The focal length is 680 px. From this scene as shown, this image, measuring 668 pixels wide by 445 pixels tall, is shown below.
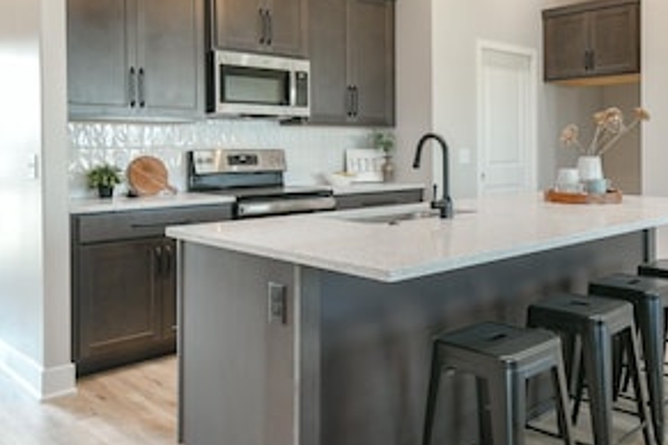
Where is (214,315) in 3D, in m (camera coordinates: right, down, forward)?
(-0.39, 0.30, 2.40)

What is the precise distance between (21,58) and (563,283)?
2894 mm

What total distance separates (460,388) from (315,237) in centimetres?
92

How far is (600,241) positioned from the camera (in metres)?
3.21

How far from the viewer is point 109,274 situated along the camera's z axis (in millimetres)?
3757

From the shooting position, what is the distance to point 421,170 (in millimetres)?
5497

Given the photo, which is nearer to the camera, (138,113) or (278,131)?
(138,113)

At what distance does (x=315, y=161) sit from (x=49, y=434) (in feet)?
9.67

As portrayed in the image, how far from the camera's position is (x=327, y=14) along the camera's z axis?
512cm

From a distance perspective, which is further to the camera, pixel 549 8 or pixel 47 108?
pixel 549 8

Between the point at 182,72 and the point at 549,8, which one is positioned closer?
the point at 182,72

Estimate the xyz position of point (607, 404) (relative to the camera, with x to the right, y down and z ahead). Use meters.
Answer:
(0.91, 0.59, 2.23)

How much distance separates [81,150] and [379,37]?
2.46 meters

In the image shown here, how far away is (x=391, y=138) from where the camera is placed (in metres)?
5.73

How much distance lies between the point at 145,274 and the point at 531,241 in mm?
2480

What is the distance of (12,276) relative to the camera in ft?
12.8

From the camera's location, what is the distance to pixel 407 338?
234 cm

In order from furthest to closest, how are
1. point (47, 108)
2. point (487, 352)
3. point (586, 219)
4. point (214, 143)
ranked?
point (214, 143)
point (47, 108)
point (586, 219)
point (487, 352)

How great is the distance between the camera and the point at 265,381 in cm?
217

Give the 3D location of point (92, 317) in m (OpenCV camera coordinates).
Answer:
(-1.22, 0.47, 3.73)

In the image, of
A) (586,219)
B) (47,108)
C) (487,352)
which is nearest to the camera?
(487,352)

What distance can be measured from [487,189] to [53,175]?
359 centimetres

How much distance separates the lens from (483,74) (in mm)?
5679
